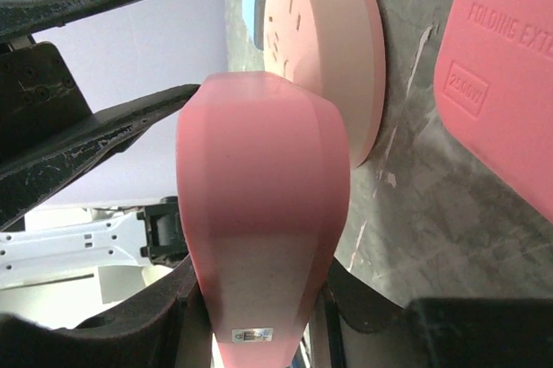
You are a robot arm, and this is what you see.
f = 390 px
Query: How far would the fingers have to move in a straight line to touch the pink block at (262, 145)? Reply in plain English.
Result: Distance is 8.3 cm.
